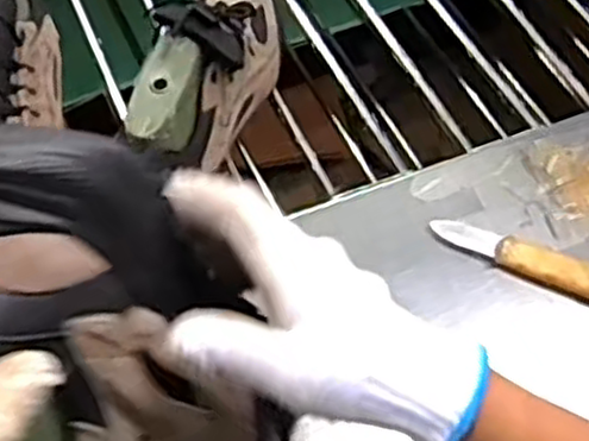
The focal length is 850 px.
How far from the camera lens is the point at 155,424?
15.94 inches

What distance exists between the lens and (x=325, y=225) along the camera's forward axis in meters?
0.66

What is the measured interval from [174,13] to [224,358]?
350 mm

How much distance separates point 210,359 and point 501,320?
322mm

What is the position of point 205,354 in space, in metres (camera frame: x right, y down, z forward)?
(-0.040, 0.059, 0.378)

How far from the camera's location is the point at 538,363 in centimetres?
62.9

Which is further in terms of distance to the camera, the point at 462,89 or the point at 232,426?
the point at 462,89

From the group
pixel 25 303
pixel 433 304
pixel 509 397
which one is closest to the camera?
pixel 25 303

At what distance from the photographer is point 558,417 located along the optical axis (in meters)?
0.43

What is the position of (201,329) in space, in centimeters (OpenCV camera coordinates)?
(-4.2, 4.9, 37.9)

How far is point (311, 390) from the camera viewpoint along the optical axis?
15.62 inches

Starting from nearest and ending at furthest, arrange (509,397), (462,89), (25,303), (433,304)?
(25,303) < (509,397) < (433,304) < (462,89)

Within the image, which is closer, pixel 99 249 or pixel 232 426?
pixel 99 249

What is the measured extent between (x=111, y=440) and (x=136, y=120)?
0.30 meters

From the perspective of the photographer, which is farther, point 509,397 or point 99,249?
point 509,397

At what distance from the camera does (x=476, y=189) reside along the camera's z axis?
0.71 meters

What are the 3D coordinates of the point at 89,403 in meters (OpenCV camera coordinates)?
(-0.090, 0.080, 0.372)

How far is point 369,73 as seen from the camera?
1311mm

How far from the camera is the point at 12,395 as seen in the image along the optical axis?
1.050ft

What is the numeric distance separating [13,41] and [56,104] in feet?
0.21

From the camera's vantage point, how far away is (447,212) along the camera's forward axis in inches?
27.25

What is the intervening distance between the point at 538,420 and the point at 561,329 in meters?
0.23

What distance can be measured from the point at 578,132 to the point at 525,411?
15.80 inches
